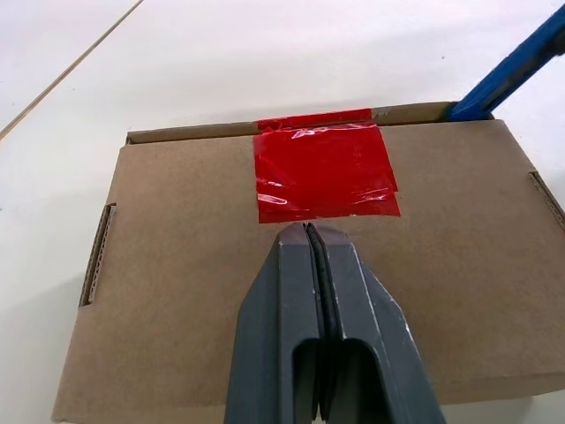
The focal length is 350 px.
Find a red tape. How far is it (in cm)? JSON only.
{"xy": [324, 171], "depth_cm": 12.0}
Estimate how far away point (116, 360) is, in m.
0.087
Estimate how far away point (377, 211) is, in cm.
11.1
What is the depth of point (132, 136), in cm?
14.1
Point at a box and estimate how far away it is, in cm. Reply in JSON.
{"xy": [470, 261], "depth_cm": 10.0}
